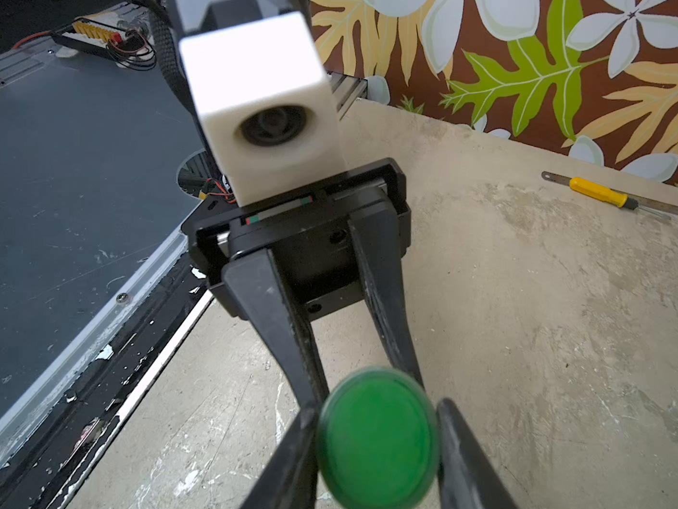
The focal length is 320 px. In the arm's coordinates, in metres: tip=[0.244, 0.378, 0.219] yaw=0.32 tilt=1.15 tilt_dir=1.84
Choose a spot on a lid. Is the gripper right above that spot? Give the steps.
Lid: at (377, 444)
Going straight down, the gripper lands at: (377, 419)
Offset right in the picture ≈ -0.001 m
Offset up in the picture ≈ -0.007 m
Picture right, in the arm's axes = (cos(yaw), sin(yaw)) = (cos(0.32), sin(0.32)) = (0.949, 0.315)
Picture up, in the arm's axes = (-sin(yaw), cos(yaw)) = (-0.315, 0.949)
Move = offset right × picture right + offset up × picture up = -0.001 × (0.949, 0.315) + (-0.007) × (-0.315, 0.949) = (0.001, -0.007) m
Goal = tip + move = (0.244, 0.378) + (0.001, -0.007) = (0.245, 0.371) m
Length of the move = √(0.001² + (-0.007)²) = 0.007 m
Lined up (within 0.02 m)? 0.007 < 0.02, so yes
